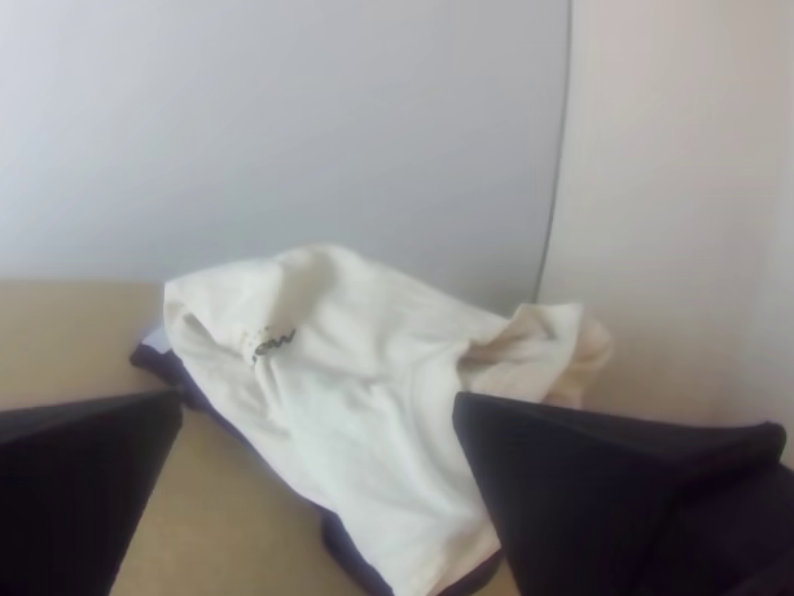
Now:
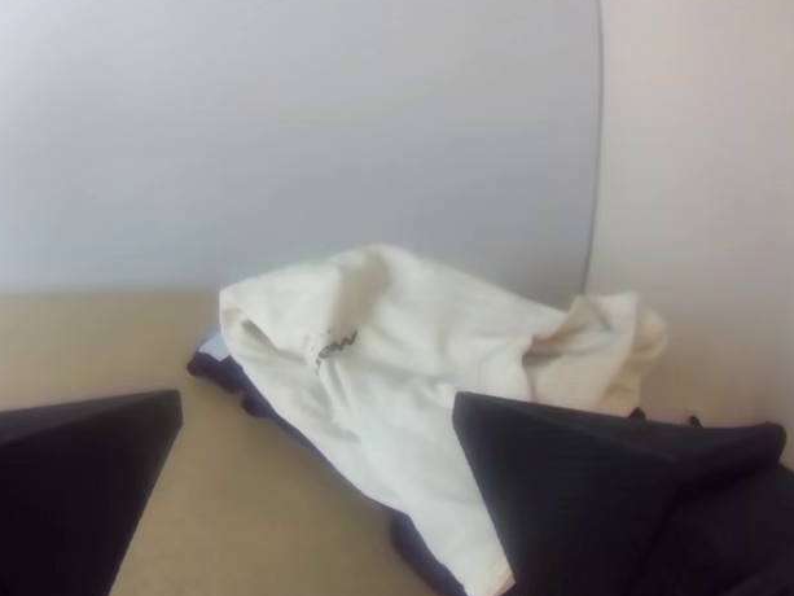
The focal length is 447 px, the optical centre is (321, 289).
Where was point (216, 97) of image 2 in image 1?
[177, 90]
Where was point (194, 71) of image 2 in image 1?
[158, 63]
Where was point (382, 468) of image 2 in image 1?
[313, 467]
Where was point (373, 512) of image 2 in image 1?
[306, 511]
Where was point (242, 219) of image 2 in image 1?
[196, 213]
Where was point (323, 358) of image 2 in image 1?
[259, 354]
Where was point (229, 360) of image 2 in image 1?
[170, 354]
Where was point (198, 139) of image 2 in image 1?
[157, 130]
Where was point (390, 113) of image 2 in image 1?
[349, 114]
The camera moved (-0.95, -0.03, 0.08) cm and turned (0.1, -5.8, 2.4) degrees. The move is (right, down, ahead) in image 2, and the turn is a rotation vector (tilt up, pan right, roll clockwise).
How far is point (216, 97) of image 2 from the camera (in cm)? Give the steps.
Match in image 1: (177, 90)
Lens distortion: too large to triangulate
Depth by eye ≈ 64.5 cm
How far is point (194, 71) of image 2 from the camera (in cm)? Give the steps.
Match in image 1: (158, 63)
Lens distortion: too large to triangulate
Depth by eye ≈ 62.8 cm
